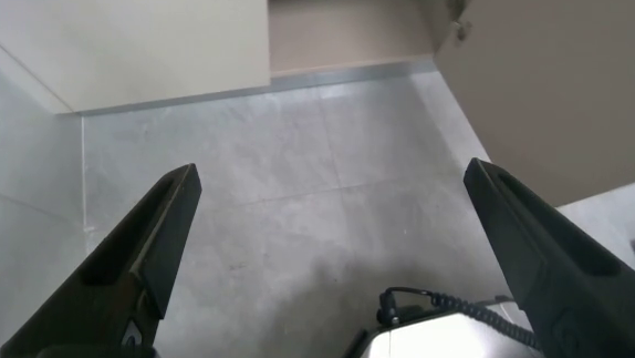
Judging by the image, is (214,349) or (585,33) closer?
(585,33)

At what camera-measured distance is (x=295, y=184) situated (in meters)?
0.82

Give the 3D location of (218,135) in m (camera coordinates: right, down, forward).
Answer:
(-0.229, -0.099, 0.834)

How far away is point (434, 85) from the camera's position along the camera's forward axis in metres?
0.95

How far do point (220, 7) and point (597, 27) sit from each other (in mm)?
515

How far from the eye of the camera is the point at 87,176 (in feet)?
2.51

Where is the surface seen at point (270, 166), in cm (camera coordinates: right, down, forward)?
(-10.8, -2.7, 82.9)

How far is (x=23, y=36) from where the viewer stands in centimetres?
48.2

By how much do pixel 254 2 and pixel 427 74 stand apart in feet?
1.83

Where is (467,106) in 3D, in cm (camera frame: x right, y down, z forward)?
(31.6, -15.1, 77.4)

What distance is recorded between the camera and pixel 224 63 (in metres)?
0.66

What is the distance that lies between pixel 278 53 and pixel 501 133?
18.85 inches

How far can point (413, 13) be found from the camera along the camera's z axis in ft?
2.76

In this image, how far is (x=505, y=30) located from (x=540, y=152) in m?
0.22

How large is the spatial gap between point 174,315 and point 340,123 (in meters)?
0.56

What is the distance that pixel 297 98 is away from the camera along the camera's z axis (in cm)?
88.9

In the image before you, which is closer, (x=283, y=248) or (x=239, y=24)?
(x=239, y=24)

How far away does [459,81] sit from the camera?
77.3cm

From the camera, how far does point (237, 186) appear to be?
80.4 cm

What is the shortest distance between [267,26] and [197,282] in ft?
1.68

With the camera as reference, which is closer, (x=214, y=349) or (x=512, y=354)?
(x=512, y=354)
